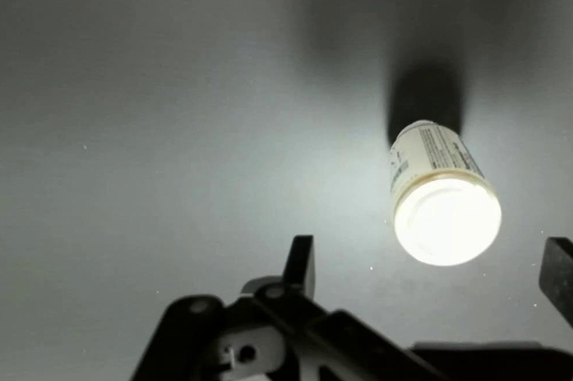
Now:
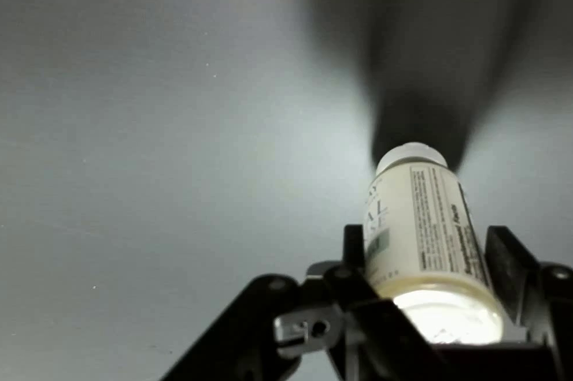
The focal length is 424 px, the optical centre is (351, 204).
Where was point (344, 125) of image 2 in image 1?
[357, 115]
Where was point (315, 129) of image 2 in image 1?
[335, 121]
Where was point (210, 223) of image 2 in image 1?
[256, 216]
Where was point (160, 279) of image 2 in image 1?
[214, 277]
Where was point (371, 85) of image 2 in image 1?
[374, 80]
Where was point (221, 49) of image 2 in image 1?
[261, 67]
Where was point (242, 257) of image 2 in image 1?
[283, 246]
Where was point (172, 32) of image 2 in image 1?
[225, 58]
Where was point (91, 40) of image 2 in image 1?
[167, 72]
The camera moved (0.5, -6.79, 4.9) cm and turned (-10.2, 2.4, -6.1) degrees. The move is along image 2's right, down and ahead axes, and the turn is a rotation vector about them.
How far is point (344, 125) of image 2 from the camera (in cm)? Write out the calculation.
Same point in image 1: (357, 115)
Lens distortion: small
Without the rotation = (357, 115) rotated by (10.2, -2.4, 6.1) degrees = (353, 33)
Disparity in y = 33 - 125 = -92 px
Pixels from centre = 33 - 204 = -171 px
Depth = (focal length * move down - pixels from centre * move ahead) / disparity = (424 * (-6.79) - (-171) * 4.9) / (-92) = (-2878.96 - (-837.9)) / (-92) = -2041.06 / (-92) = 22.2 cm
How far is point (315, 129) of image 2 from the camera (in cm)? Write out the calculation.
Same point in image 1: (335, 121)
Lens distortion: small
Without the rotation = (335, 121) rotated by (10.2, -2.4, 6.1) degrees = (329, 36)
Disparity in y = 36 - 129 = -93 px
Pixels from centre = 36 - 204 = -168 px
Depth = (focal length * move down - pixels from centre * move ahead) / disparity = (424 * (-6.79) - (-168) * 4.9) / (-93) = (-2878.96 - (-823.2)) / (-93) = -2055.76 / (-93) = 22.1 cm
